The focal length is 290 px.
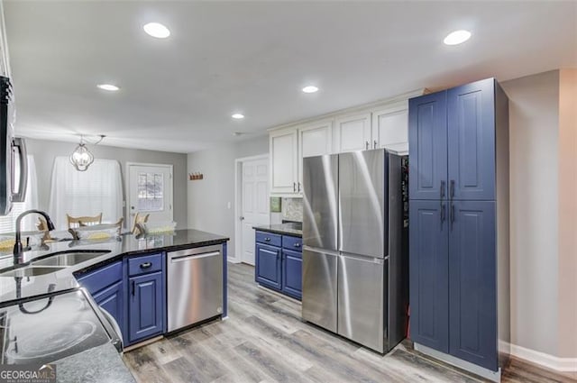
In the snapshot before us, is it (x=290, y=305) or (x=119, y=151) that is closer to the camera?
(x=290, y=305)

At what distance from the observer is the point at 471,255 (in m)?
2.20

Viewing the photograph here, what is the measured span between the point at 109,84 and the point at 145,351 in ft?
7.81

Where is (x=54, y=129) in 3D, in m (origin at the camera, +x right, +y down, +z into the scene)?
(-3.52, -0.94, 4.29)

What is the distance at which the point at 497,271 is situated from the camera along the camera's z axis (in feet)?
6.91

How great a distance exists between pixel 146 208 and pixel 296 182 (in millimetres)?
4113

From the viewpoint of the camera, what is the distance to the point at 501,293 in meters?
2.23

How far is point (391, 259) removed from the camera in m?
2.52

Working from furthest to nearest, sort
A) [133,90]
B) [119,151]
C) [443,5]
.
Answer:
[119,151] > [133,90] > [443,5]

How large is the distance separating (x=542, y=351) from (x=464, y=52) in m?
2.46

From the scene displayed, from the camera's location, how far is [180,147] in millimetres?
6047

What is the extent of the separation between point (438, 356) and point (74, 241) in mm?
3443

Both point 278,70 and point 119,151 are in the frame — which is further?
point 119,151

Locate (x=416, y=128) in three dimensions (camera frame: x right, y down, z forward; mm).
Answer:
(1132, -556, 2512)

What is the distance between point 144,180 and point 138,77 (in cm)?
446

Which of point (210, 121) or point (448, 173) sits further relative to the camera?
point (210, 121)

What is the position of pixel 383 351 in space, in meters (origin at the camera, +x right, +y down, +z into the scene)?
(0.81, 1.37, 2.44)

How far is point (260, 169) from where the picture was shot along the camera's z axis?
5.16 m

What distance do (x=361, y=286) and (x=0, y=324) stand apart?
233 centimetres

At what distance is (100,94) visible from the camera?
110 inches

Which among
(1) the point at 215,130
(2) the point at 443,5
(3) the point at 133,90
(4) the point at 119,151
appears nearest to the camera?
(2) the point at 443,5

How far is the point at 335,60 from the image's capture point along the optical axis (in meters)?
2.09

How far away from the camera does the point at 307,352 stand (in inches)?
98.1
